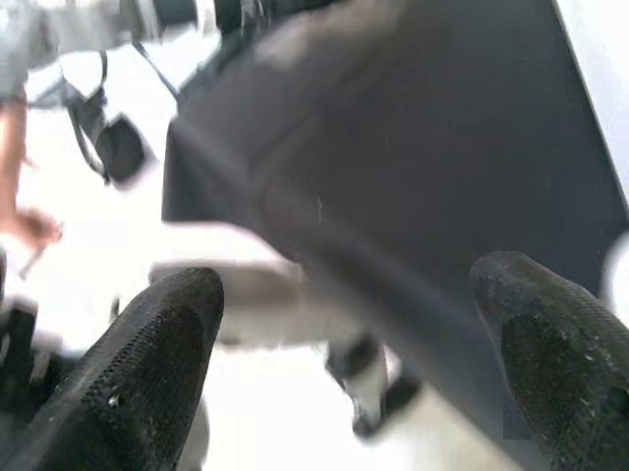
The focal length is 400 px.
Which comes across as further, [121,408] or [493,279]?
[493,279]

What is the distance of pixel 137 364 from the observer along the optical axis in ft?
0.209

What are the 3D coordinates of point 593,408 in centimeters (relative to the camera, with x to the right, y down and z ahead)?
(4.4, 2.8, 6.2)

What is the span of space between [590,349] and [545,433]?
0.84 inches

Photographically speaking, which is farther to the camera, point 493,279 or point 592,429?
point 493,279

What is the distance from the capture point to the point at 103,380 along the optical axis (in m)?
0.060

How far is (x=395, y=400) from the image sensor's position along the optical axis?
0.833 metres

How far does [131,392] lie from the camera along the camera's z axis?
0.061 m

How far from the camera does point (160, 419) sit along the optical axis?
0.068m

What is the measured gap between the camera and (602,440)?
0.199 ft

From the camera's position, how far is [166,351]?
2.82 inches

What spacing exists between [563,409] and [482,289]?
32mm

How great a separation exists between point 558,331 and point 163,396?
7.0 cm

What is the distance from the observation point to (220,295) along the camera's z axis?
100 millimetres

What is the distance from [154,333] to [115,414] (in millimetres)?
14

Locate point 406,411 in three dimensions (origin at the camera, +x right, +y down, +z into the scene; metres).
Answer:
(0.191, 0.377, 0.827)

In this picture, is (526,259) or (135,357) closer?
(135,357)

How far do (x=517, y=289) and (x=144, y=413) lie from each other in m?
0.073

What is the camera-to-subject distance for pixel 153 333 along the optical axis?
0.227 feet

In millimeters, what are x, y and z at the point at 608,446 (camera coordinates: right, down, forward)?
(47, 35, 64)
